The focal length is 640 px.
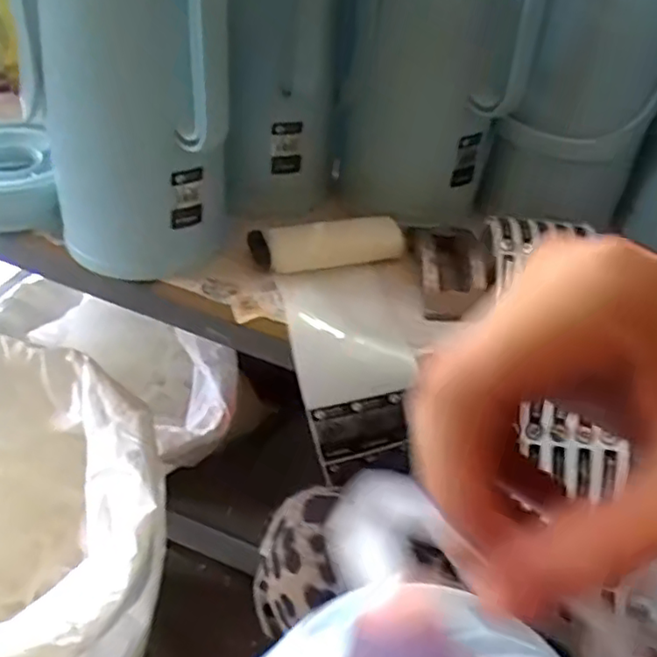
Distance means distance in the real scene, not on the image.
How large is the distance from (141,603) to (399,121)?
51.1 centimetres

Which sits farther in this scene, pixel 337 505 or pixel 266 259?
pixel 266 259

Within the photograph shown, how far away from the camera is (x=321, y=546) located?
0.435 meters

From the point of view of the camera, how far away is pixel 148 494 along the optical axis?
51.7cm

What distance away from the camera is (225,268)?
1.978 ft

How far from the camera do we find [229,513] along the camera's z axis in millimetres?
950

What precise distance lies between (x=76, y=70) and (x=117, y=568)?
0.383 meters

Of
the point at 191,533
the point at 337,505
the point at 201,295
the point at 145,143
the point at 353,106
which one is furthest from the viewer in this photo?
the point at 191,533

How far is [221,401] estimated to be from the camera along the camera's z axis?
0.888 meters

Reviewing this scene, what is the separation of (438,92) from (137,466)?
0.438 meters

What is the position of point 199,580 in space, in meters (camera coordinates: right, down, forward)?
(-0.180, 0.351, 0.884)

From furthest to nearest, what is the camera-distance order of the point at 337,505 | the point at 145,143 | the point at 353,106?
1. the point at 353,106
2. the point at 145,143
3. the point at 337,505

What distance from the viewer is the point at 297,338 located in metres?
0.555

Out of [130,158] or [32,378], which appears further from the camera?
[32,378]

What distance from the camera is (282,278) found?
0.595 meters

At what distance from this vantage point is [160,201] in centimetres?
55.6

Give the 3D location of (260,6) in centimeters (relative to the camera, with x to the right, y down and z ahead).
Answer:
(-5.8, -27.4, 54.0)

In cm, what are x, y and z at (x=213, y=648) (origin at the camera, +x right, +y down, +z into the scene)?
(-14.8, 41.0, 81.4)

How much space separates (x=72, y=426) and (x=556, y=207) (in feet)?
1.796

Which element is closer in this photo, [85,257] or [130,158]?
[130,158]

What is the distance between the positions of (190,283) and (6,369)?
19.5 centimetres

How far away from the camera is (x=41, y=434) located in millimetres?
613

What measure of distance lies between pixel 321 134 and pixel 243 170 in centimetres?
9.7
